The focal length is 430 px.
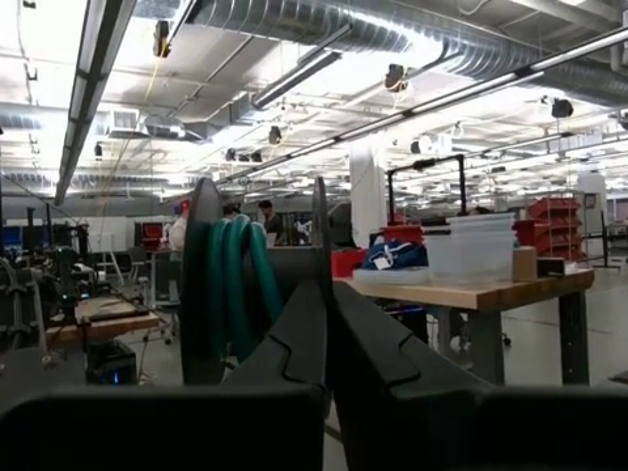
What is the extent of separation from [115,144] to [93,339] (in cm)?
394.7

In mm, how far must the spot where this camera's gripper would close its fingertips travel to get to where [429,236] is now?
1351

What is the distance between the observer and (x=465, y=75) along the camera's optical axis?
427.0cm

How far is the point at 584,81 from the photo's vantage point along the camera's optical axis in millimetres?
4717

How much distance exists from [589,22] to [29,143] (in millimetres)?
6016

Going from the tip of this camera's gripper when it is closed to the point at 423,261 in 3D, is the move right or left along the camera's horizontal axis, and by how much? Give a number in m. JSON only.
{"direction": "right", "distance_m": 0.402}

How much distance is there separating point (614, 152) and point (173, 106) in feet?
18.44

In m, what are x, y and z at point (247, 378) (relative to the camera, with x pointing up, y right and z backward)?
(-0.020, -0.010, -0.060)

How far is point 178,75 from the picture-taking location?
14.474 ft

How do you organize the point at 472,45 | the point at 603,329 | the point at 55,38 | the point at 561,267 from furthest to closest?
the point at 603,329 → the point at 472,45 → the point at 55,38 → the point at 561,267

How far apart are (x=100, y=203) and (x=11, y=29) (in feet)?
7.63

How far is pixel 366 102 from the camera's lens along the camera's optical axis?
208.82 inches

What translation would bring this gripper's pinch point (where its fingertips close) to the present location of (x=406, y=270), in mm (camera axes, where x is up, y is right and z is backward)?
(-107, 327, -1451)

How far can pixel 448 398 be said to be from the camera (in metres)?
0.05

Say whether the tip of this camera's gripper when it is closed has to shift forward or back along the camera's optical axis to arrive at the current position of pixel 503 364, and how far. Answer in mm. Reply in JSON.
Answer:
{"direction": "forward", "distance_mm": 1214}

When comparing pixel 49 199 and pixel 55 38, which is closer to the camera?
pixel 55 38

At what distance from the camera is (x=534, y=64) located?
4.00 meters

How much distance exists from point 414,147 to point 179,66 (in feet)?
10.05

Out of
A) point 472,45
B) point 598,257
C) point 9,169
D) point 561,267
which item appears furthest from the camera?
point 598,257

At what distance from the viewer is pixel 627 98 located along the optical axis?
5096 mm

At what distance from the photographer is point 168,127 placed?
5447mm

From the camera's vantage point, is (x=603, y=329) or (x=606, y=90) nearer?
(x=603, y=329)

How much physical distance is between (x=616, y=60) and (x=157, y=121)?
16.916 feet

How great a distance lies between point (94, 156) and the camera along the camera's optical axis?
16.882 ft

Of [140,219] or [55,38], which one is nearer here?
[55,38]

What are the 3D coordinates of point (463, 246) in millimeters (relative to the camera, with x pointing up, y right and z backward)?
(-33, 453, -1326)

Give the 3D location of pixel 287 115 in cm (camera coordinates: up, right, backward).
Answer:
(156.6, -36.1, -550.4)
